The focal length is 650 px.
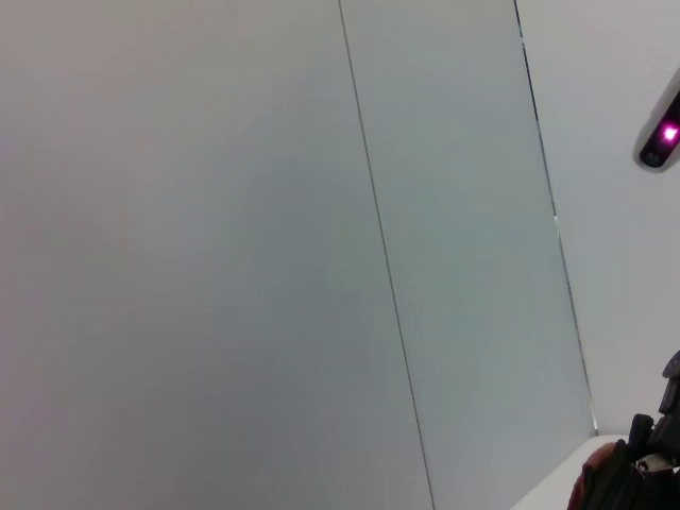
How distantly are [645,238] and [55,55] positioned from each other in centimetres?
75.1

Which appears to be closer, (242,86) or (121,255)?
(121,255)

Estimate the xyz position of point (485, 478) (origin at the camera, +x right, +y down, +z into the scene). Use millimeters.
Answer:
(166, 242, 714)

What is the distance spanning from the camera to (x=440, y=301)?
2.324 feet

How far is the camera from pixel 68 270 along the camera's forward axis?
41.8 centimetres

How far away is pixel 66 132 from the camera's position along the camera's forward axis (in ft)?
1.411

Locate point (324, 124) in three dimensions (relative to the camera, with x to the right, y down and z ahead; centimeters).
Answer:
(-0.8, -12.6, 61.2)

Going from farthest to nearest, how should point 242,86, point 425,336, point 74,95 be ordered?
1. point 425,336
2. point 242,86
3. point 74,95

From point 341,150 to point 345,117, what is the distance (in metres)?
0.036

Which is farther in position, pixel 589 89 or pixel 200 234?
pixel 589 89

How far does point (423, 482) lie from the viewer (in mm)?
638

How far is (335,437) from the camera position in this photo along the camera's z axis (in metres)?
0.562

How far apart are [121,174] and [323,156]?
0.208m

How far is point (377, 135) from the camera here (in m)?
0.669

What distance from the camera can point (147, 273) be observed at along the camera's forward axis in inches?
18.00

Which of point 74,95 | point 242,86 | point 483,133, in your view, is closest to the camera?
point 74,95

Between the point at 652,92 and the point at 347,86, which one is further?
the point at 652,92

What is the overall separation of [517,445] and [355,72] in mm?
472

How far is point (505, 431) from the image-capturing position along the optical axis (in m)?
0.761

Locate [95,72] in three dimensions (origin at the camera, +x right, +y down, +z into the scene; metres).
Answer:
(-0.164, -0.128, 0.451)

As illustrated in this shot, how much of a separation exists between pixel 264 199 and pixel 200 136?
7.4cm

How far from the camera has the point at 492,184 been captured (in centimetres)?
82.4

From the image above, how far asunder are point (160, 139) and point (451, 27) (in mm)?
465
